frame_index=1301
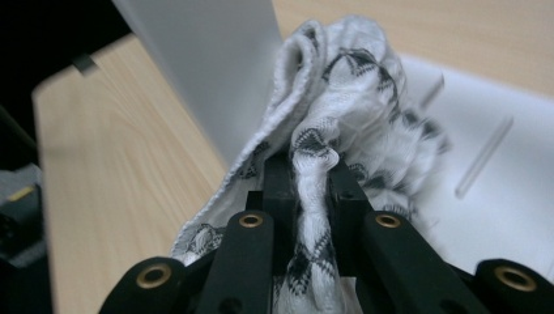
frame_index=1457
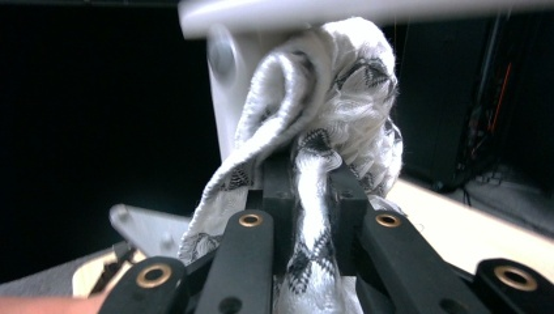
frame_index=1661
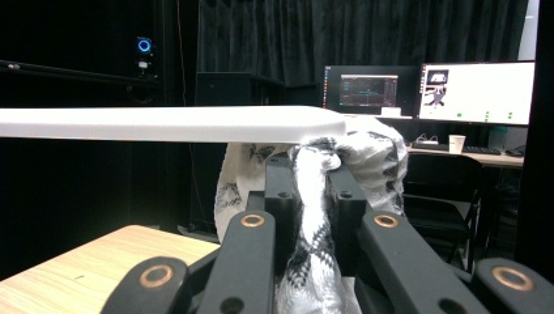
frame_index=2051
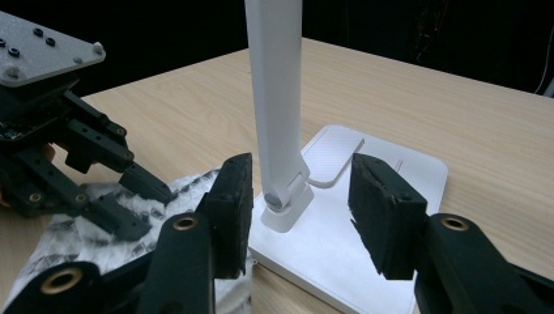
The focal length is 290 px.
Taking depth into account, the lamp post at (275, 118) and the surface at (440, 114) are 28cm apart.
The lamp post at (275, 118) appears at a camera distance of 15cm.
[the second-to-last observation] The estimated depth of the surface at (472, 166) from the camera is 124cm.
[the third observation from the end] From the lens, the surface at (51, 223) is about 103cm away.
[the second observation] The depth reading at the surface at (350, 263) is 7cm.
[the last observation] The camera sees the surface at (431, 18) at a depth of 175cm.
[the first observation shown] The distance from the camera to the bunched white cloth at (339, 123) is 9cm.
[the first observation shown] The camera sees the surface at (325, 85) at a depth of 9cm.
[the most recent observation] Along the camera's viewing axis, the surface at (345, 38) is 166cm out.
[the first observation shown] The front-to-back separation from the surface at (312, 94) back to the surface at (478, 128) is 6cm.
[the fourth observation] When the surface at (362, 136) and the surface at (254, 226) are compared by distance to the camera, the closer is the surface at (254, 226).
